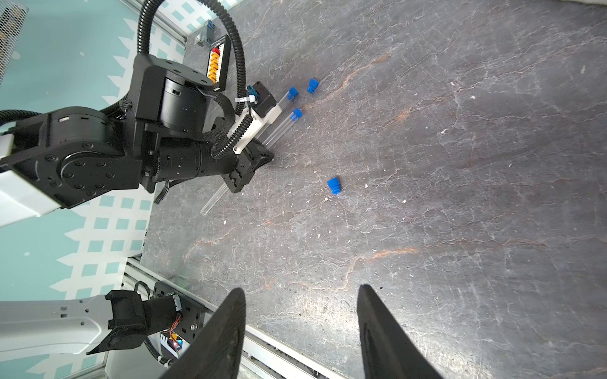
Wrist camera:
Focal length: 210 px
### camera to the surface at (403, 305) longer than camera to the loose stopper at pixel (333, 186)? Write 1 for yes and 0 for no.
0

### Give the depth of the surface at (211, 69) relative to the camera. Say it as you would aloud.
fifty-six centimetres

### how far is the loose stopper at pixel (333, 186) from the surface at (247, 233) in real life
Say it as you would aloud.
twenty centimetres

